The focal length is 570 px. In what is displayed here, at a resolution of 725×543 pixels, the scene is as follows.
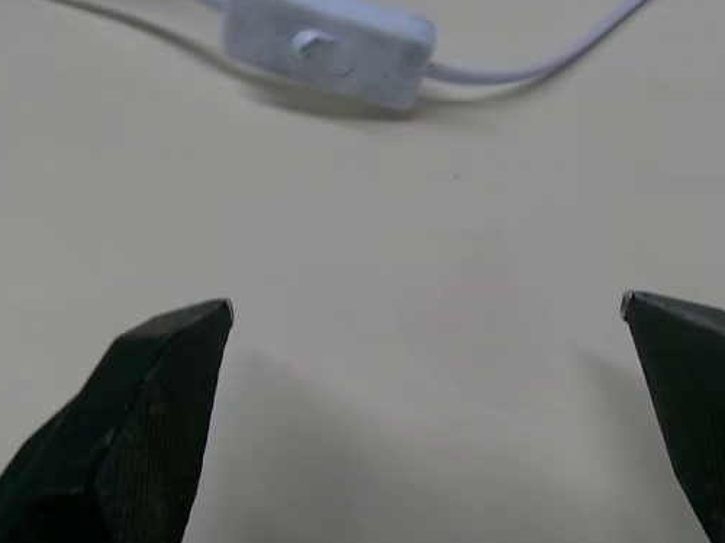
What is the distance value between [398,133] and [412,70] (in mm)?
19

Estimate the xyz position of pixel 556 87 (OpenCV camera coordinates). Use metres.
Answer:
(0.063, -0.060, 0.183)

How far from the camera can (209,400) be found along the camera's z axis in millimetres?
91

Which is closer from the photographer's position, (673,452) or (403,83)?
(673,452)

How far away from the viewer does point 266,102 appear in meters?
0.177

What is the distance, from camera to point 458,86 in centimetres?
18.1

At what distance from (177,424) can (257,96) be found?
128mm

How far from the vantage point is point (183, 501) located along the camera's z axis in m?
0.078

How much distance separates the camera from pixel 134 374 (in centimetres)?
6.9

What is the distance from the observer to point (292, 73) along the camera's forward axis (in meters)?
0.171

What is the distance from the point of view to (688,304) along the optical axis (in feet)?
0.290

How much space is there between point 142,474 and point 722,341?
74mm

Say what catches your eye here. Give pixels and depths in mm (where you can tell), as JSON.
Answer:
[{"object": "switch", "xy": [328, 35], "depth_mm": 158}, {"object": "counter", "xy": [425, 396]}]

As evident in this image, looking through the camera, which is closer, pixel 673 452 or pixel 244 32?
pixel 673 452

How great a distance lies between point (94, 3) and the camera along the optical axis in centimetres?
20.1

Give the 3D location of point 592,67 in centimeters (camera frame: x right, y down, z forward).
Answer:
(7.7, -6.9, 18.8)

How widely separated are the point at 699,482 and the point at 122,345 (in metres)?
0.079
